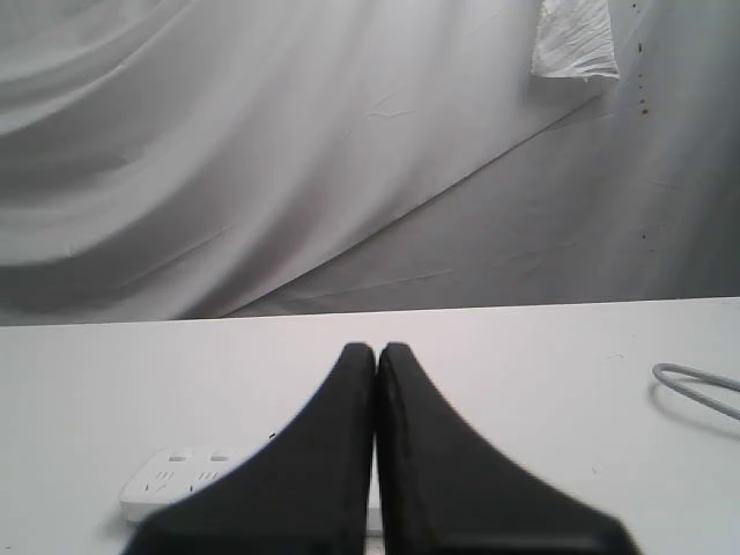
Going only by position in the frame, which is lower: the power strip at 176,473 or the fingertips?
The power strip at 176,473.
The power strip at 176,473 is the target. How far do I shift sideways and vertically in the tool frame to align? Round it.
Left by 16 centimeters, then down by 27 centimeters.
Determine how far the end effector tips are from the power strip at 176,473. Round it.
Roughly 42 centimeters.
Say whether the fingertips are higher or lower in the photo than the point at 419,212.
Lower.
